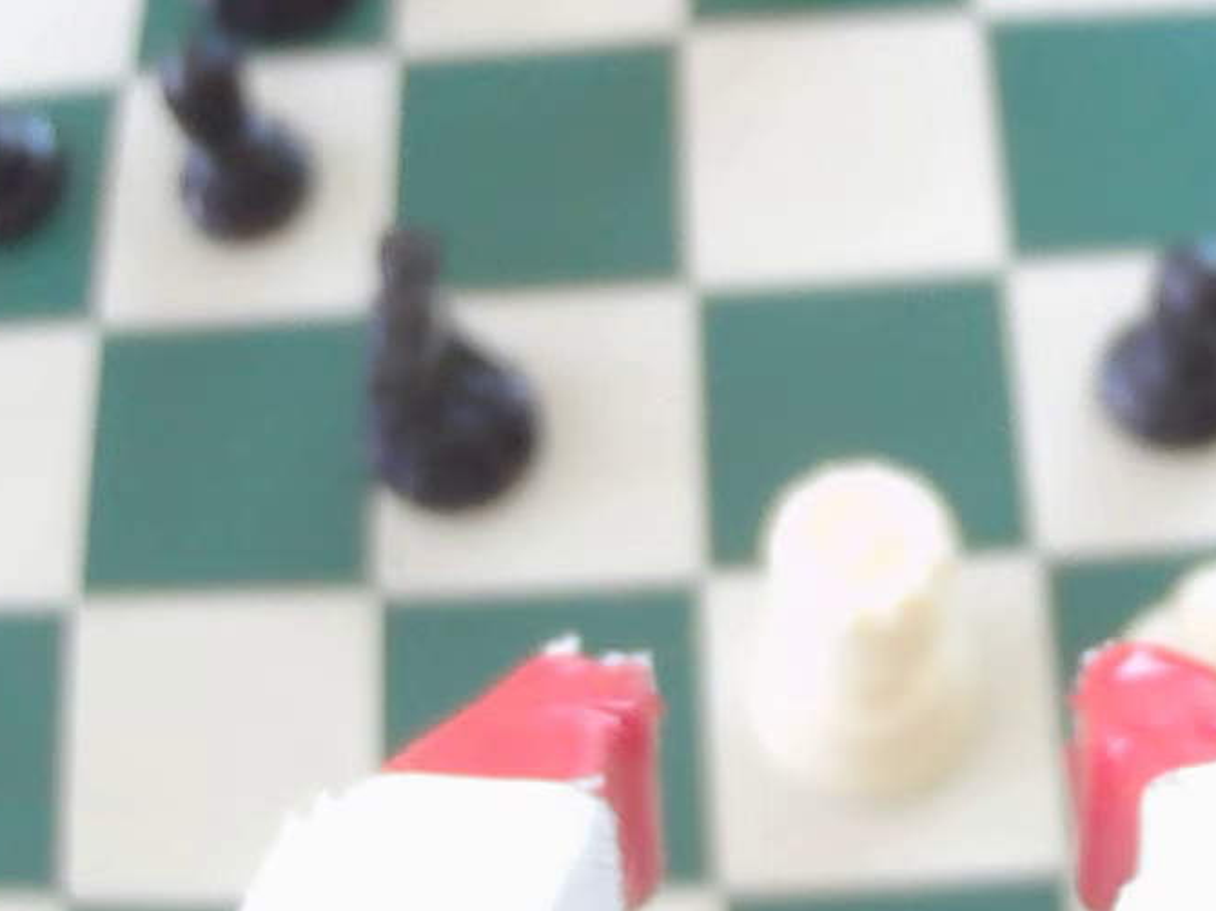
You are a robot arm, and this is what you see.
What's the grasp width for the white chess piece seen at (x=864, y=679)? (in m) 0.022 metres
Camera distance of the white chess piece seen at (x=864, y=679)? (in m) 0.222 metres
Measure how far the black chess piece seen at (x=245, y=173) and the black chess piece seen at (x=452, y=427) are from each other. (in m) 0.049 metres
